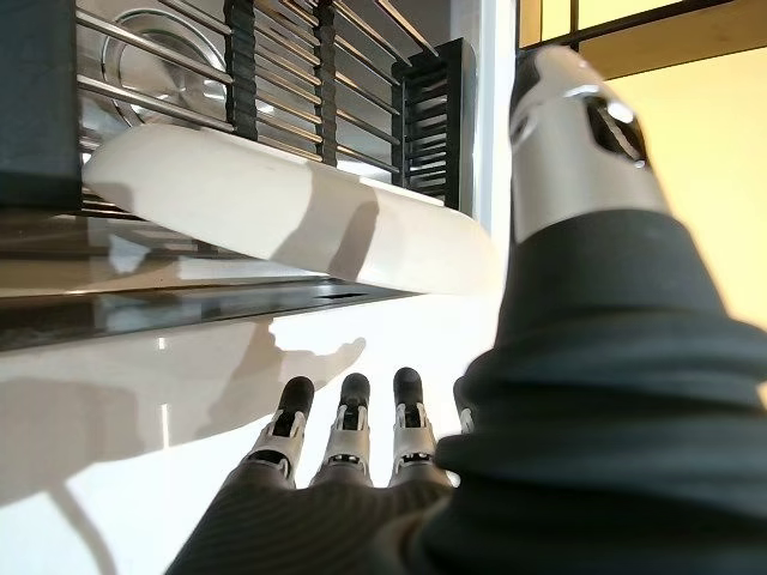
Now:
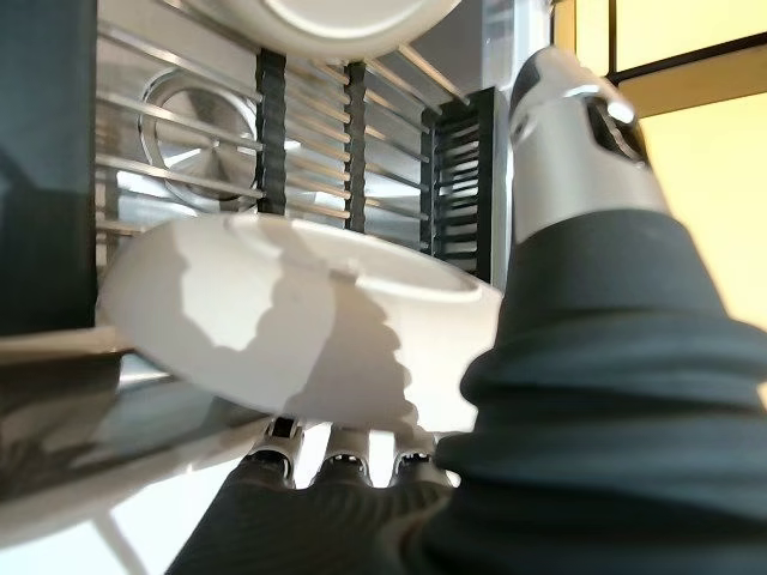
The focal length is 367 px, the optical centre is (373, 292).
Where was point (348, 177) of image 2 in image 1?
[319, 121]
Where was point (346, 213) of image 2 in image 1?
[318, 157]
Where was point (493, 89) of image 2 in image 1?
[461, 40]
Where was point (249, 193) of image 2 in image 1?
[220, 125]
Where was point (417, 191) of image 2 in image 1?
[388, 143]
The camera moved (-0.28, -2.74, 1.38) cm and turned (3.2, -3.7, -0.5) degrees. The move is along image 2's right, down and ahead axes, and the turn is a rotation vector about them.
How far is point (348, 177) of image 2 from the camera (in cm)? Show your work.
Match in image 1: (319, 121)
Lens distortion: small
With the camera's turn undone = (319, 121) rotated by (-3.2, 3.7, 0.5) degrees = (345, 146)
Parallax in y = 146 - 177 = -31 px
Pixels from centre = 146 - 292 = -146 px
Depth = (focal length * move down - pixels from centre * move ahead) / parallax = (367 * (-2.74) - (-146) * 1.38) / (-31) = (-1005.58 - (-201.48)) / (-31) = -804.1 / (-31) = 25.9 cm
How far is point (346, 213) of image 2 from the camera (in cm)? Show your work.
Match in image 1: (318, 157)
Lens distortion: small
With the camera's turn undone = (318, 157) rotated by (-3.2, 3.7, 0.5) degrees = (344, 180)
Parallax in y = 180 - 213 = -33 px
Pixels from centre = 180 - 292 = -112 px
Depth = (focal length * move down - pixels from centre * move ahead) / parallax = (367 * (-2.74) - (-112) * 1.38) / (-33) = (-1005.58 - (-154.56)) / (-33) = -851.02 / (-33) = 25.8 cm
